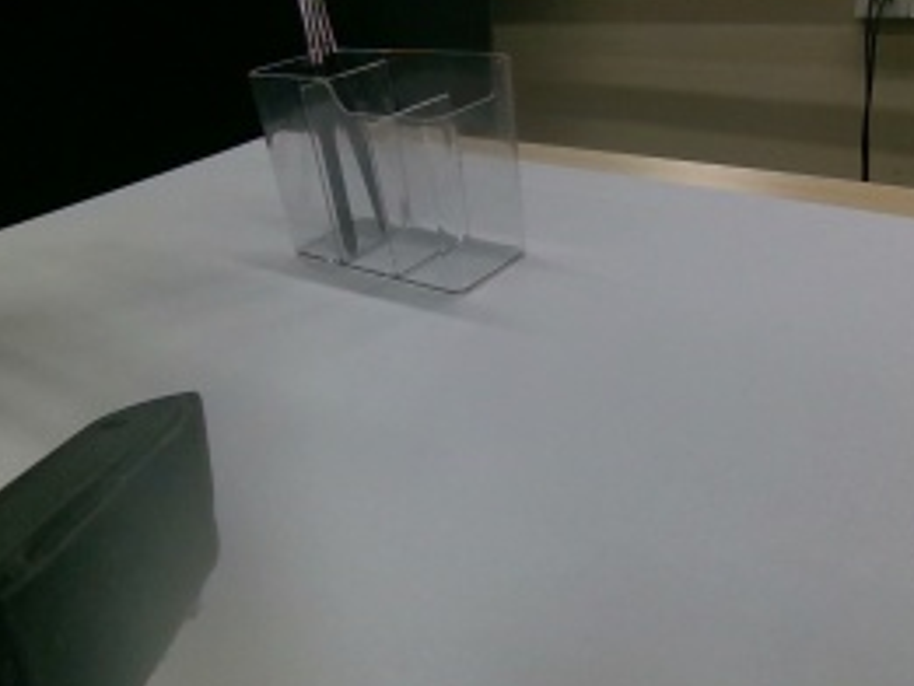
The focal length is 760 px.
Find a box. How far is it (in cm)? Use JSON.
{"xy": [400, 162], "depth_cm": 34.5}
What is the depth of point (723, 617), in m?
0.19
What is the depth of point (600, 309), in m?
0.34
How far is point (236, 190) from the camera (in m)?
0.56
